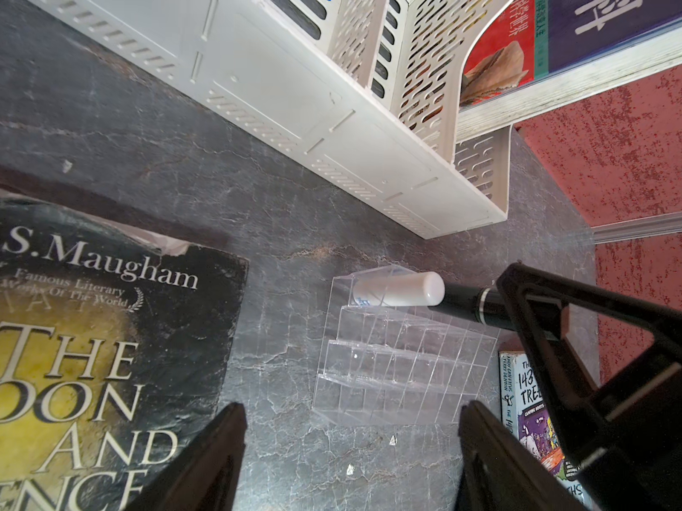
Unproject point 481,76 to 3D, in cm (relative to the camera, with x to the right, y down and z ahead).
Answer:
(11.8, -14.1, 23.4)

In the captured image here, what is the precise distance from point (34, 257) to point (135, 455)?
9.4 cm

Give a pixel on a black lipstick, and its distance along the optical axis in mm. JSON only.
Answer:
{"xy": [463, 305], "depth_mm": 168}

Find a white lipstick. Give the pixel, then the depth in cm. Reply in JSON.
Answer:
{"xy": [399, 290], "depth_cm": 17.6}

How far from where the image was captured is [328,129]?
0.19m

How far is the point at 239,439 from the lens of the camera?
0.307 feet

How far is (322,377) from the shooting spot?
0.22 m

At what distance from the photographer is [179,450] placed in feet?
0.49

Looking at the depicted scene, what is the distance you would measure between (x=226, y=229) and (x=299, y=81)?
0.10 m

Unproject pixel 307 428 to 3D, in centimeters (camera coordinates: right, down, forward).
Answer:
(-2.3, 11.7, 21.0)

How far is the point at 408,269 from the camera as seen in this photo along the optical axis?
0.955 ft

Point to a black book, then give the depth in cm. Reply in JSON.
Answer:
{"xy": [58, 337], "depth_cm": 13.1}

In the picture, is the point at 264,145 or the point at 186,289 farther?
the point at 264,145

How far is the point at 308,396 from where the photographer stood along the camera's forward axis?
0.21 m

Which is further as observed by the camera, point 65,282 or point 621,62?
point 621,62

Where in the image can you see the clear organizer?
[399, 367]

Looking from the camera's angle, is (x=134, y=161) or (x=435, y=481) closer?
(x=134, y=161)

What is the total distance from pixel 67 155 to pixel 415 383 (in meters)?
0.29

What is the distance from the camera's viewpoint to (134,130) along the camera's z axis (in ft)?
0.56

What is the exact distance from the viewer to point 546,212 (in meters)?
0.53

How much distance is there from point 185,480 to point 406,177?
0.20 metres
